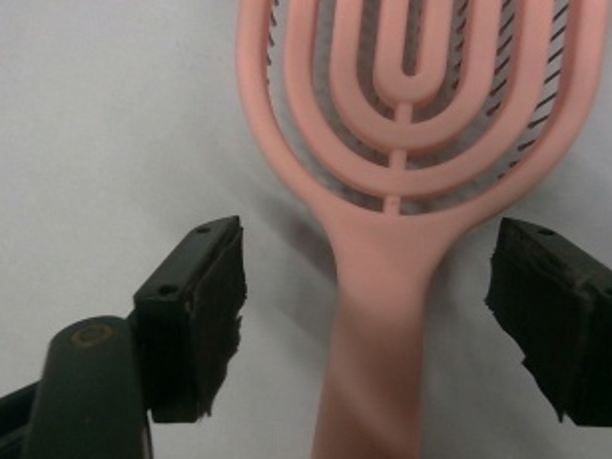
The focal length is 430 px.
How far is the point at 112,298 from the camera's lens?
127mm

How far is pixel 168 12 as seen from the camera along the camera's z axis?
5.00 inches

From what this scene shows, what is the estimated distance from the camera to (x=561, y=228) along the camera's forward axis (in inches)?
4.48

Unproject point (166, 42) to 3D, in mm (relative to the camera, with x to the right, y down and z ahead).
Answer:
(-40, -54, 127)

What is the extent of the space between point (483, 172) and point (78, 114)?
0.113 metres

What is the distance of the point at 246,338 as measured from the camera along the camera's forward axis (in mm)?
122

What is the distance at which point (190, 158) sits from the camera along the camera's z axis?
12.5 centimetres

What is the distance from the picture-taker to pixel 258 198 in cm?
12.3

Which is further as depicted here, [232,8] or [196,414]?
[232,8]

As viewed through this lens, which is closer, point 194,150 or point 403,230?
point 403,230

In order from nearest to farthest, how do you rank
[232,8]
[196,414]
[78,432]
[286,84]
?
[78,432] → [196,414] → [286,84] → [232,8]

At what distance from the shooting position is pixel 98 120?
0.421 ft

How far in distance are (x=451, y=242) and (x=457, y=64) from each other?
0.129 feet

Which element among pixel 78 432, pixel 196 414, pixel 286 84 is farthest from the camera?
pixel 286 84

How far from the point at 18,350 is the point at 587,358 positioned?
143 mm

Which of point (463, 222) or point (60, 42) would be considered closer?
point (463, 222)

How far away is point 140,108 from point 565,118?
4.30 inches

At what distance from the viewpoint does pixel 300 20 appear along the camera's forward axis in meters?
0.089

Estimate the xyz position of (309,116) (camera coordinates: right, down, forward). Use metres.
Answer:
(0.001, -0.024, 0.091)

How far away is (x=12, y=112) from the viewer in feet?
0.430

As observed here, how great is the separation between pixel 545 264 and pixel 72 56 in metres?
0.136

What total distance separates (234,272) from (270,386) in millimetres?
47

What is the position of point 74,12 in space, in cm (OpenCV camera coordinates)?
(-6.8, -6.4, 13.0)
